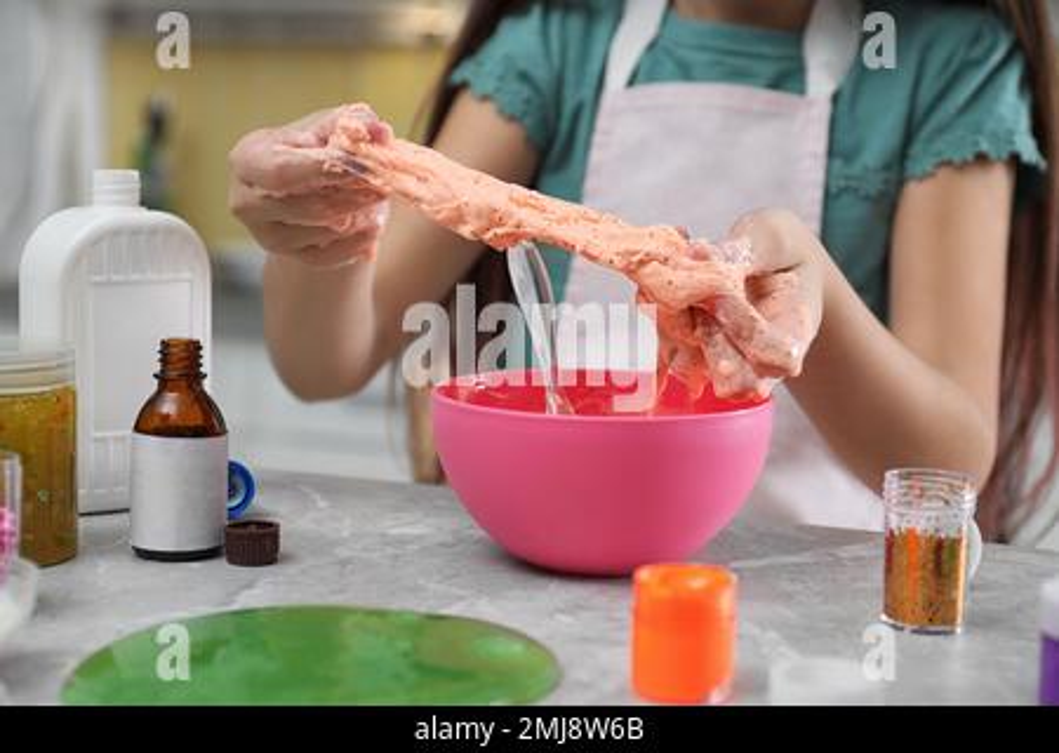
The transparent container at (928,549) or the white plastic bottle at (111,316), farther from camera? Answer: The white plastic bottle.
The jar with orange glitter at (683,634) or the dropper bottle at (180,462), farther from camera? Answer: The dropper bottle.
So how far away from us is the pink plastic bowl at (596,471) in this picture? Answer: About 114.5cm.
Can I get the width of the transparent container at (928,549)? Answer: About 4.6cm.
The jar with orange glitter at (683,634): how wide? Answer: About 4.5cm.
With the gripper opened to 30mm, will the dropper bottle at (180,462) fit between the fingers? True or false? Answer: False.
